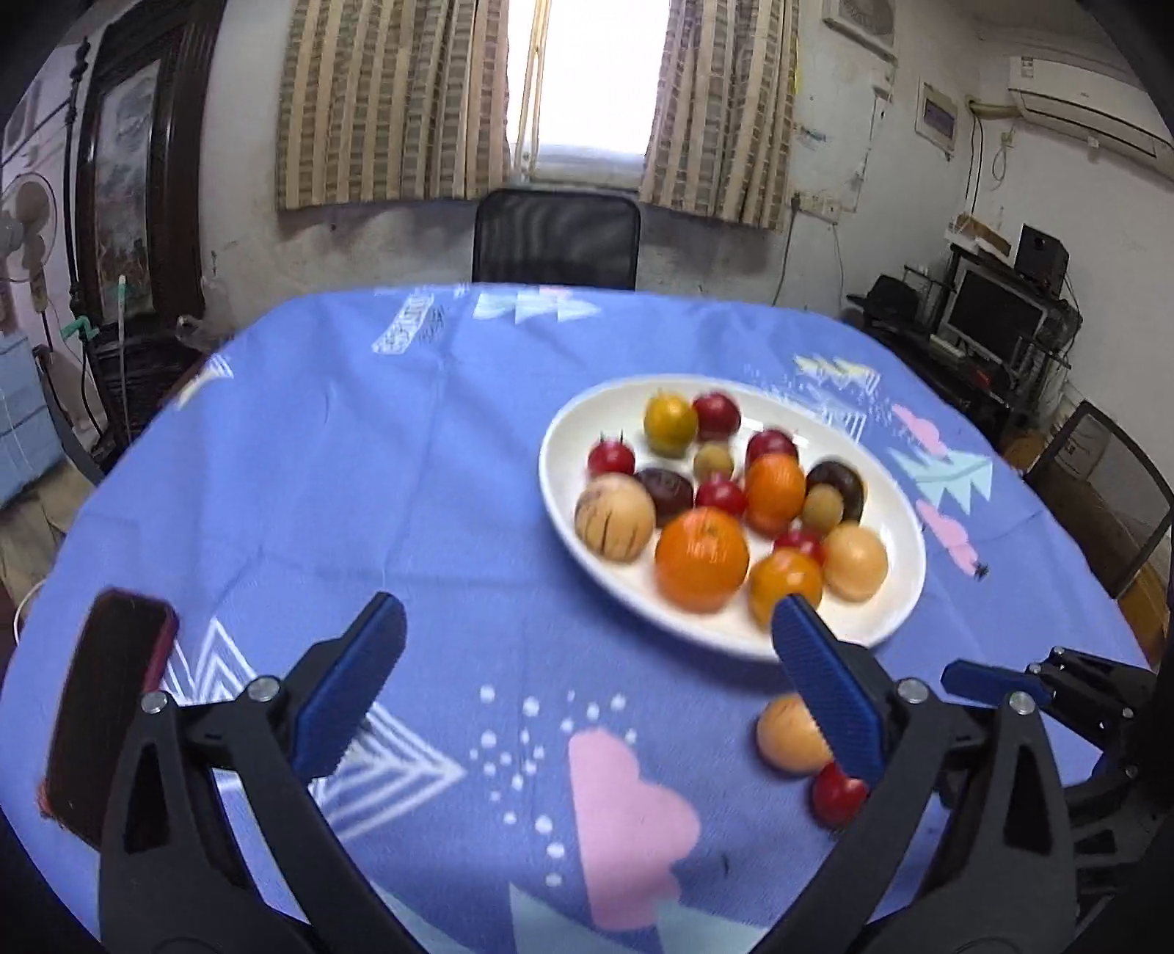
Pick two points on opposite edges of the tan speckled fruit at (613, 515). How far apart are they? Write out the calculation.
True size ≈ 4.0 cm
Endpoints: (579, 497), (650, 536)
Size in the image = √((650 - 579)² + (536 - 497)²) = 81 px
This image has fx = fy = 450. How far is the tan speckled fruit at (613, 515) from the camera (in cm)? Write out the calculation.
Depth = focal length · true size / size in the image = 450 · 4.0 / 81 = 22.2 cm
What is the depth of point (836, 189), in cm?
119.1
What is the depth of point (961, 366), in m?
0.988
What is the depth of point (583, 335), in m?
0.486
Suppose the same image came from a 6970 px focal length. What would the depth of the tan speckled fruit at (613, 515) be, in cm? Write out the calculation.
Depth = focal length · true size / size in the image = 6970 · 4.0 / 81 = 344.2 cm
